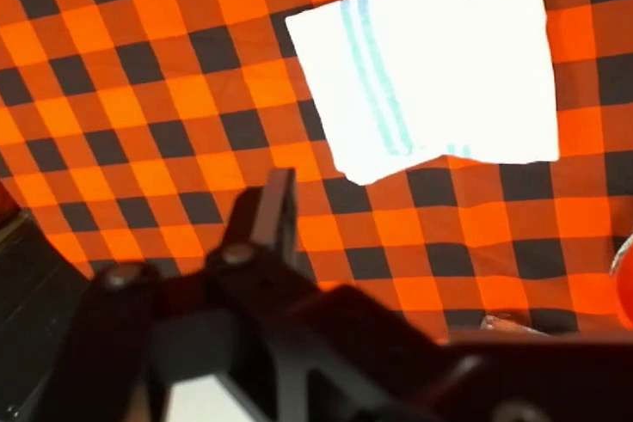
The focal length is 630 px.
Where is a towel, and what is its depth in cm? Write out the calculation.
Position in the image: (421, 51)
Edge pixels: (311, 90), (549, 59)
Span in pixels = sqrt((549 - 311)^2 + (90 - 59)^2) = 240 px
Actual span ≈ 18.7 cm
Depth = focal length * actual span / span in pixels = 630 * 18.7 / 240 = 49.1 cm
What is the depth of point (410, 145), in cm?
52.1
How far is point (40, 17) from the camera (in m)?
0.586
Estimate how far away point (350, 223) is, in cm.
60.6
